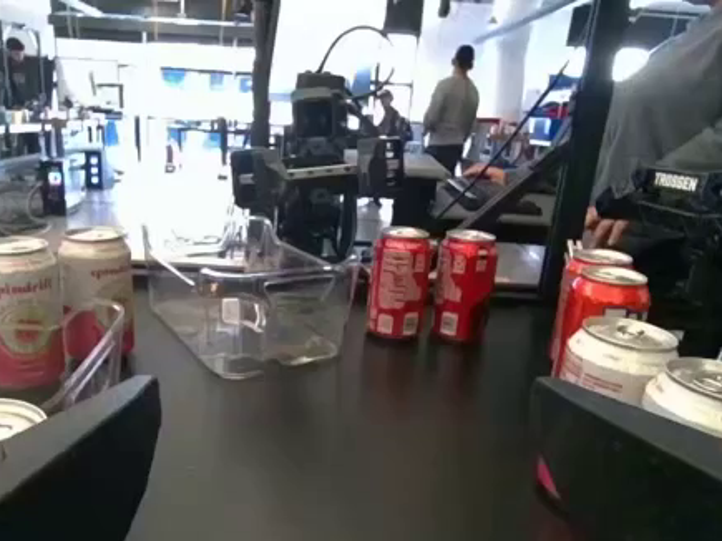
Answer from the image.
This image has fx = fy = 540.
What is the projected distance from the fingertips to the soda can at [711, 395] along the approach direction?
0.128 metres in the pointing direction.
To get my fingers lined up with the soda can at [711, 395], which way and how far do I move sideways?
Best guess: 0.181 metres to the right.
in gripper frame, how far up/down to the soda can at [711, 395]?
It's 0.071 metres down in the gripper's frame.
